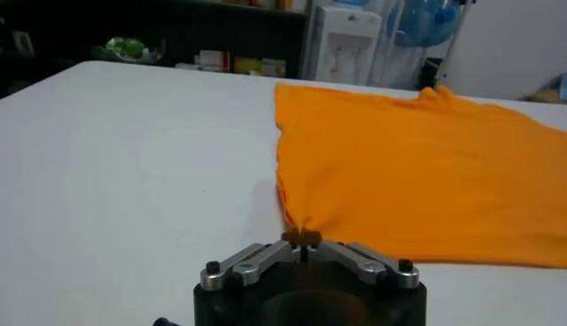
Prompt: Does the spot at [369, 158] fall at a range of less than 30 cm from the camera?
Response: nope

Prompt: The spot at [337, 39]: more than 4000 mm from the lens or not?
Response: nope

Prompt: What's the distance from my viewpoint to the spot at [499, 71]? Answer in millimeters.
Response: 1999 mm

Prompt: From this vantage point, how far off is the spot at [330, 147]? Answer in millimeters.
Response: 398 mm

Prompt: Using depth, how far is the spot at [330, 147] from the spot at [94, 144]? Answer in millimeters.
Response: 299 mm

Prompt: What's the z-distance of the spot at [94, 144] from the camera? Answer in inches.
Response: 13.9 in

